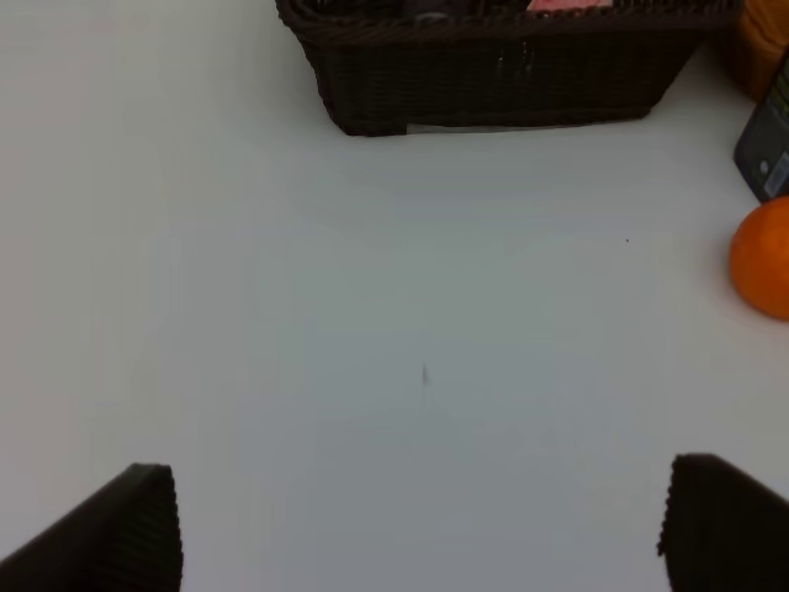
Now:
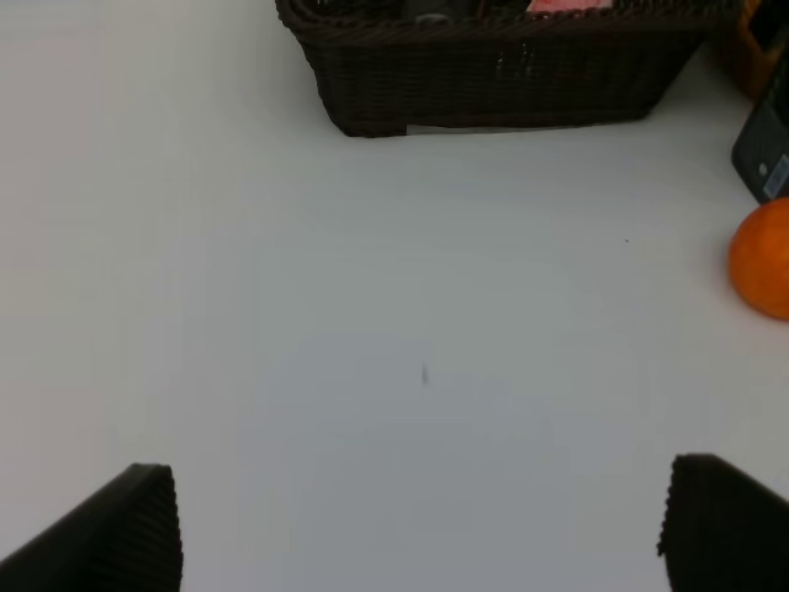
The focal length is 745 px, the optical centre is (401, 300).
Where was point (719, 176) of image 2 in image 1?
[720, 176]
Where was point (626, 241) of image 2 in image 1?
[627, 240]
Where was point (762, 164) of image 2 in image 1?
[763, 162]
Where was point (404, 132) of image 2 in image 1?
[405, 131]
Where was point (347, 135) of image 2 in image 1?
[346, 133]
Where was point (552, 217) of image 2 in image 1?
[553, 217]
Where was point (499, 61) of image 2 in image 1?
[500, 59]
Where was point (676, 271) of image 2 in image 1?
[676, 271]
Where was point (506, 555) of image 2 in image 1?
[505, 556]
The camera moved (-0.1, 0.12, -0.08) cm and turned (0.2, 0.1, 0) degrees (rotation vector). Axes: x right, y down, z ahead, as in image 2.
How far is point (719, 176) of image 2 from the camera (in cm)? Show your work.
In image 1: (720, 176)
Lens distortion: small
With the camera's turn undone = (720, 176) rotated by (-0.2, -0.1, 0) degrees = (718, 179)
Parallax in y = 179 - 176 = 3 px, too small to triangulate
Depth ≈ 53.4 cm
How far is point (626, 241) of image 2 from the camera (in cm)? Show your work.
In image 1: (627, 240)
Lens distortion: small
With the camera's turn undone = (627, 240) rotated by (-0.2, -0.1, 0) degrees = (626, 243)
Parallax in y = 243 - 241 = 2 px, too small to triangulate
Depth ≈ 49.5 cm
